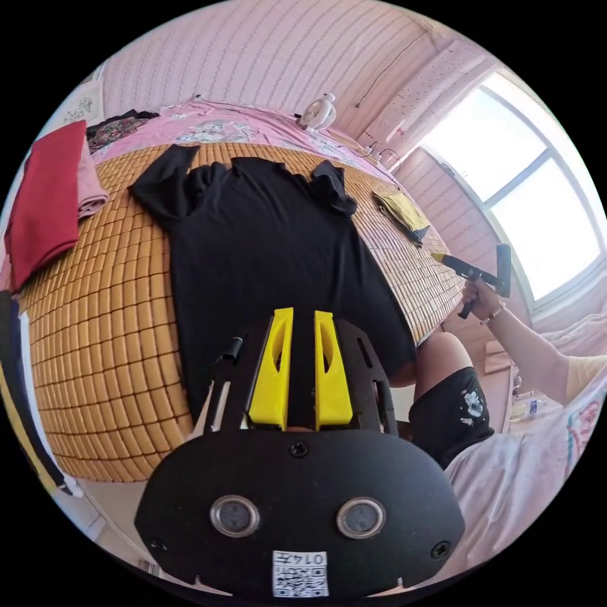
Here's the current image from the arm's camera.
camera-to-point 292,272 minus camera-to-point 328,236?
-9 centimetres

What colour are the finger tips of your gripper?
Bright yellow

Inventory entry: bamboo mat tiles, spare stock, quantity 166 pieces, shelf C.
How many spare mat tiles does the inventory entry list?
The entry lists 166 pieces.

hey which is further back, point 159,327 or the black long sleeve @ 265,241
The black long sleeve @ 265,241

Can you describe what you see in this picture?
A black long-sleeved top is laid out on a tiled mat on a bed, with other clothes around it, a gripper in front and a person holding another gripper on the right near a window.

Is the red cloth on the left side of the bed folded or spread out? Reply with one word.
Folded

